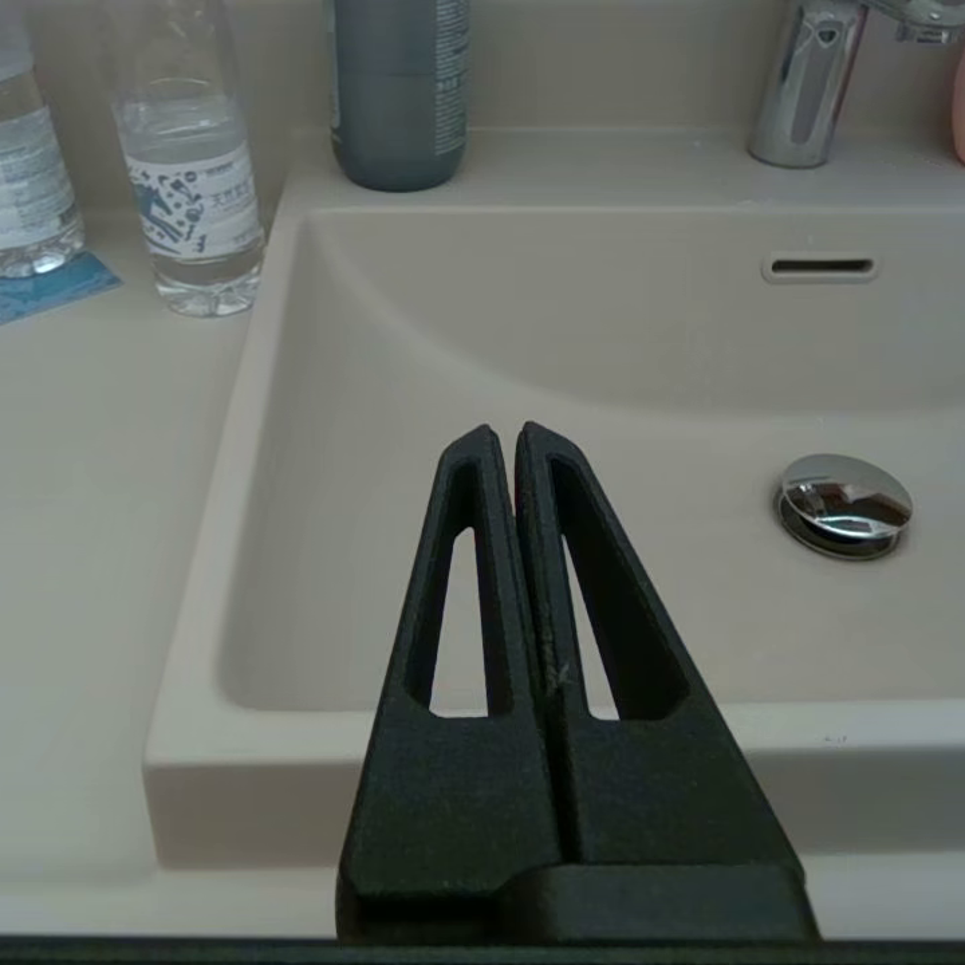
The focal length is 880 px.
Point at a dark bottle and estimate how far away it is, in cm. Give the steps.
Position in the image: (425, 91)
Opposite edges: (333, 95), (467, 95)
Size in the image = 467 - 333 = 134 px
Actual size ~ 6.9 cm
Depth = focal length * actual size / size in the image = 880 * 6.9 / 134 = 45.3 cm
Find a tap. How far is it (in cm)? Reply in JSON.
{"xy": [807, 125], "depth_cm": 48.3}
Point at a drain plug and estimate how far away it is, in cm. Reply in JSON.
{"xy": [842, 507], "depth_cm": 44.6}
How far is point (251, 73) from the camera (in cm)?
51.2
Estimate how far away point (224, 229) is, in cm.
44.8
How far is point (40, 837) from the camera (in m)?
0.263
